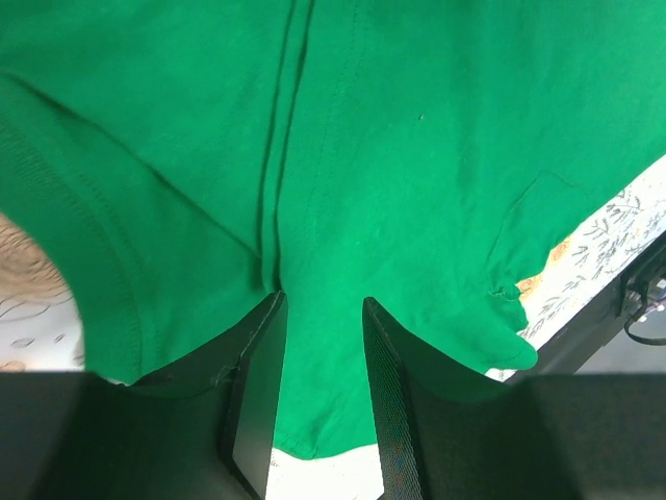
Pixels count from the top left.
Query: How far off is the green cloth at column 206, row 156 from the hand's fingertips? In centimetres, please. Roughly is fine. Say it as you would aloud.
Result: Seven centimetres
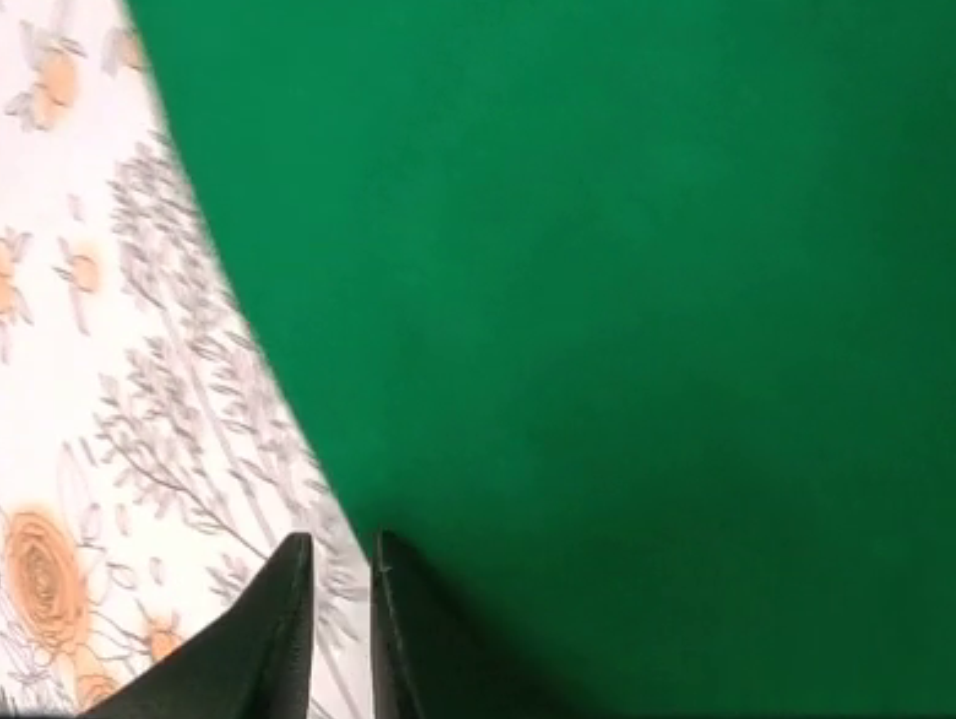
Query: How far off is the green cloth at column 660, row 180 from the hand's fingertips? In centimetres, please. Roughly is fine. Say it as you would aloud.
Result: Seven centimetres
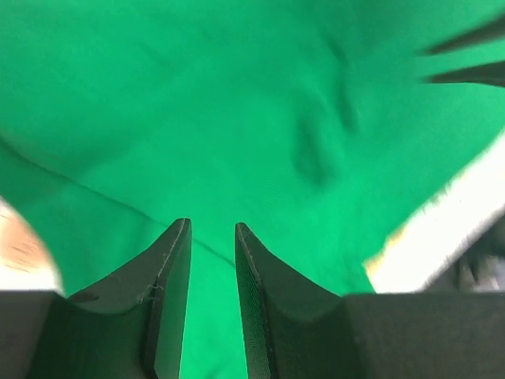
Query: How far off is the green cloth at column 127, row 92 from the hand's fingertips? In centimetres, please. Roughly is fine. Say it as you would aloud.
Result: Nine centimetres
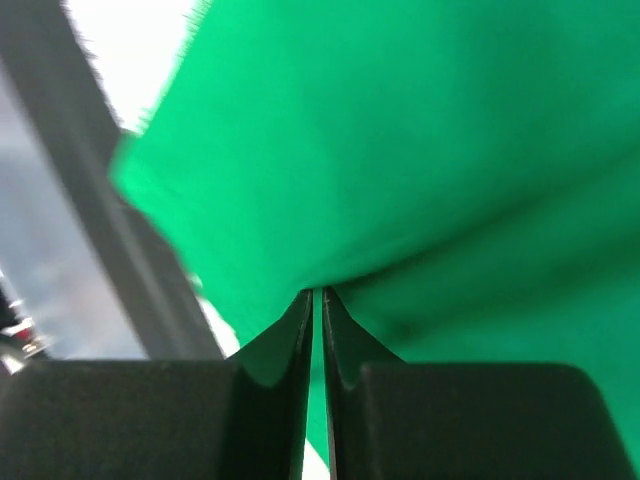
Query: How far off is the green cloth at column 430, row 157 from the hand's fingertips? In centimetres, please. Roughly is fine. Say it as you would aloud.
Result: Seven centimetres
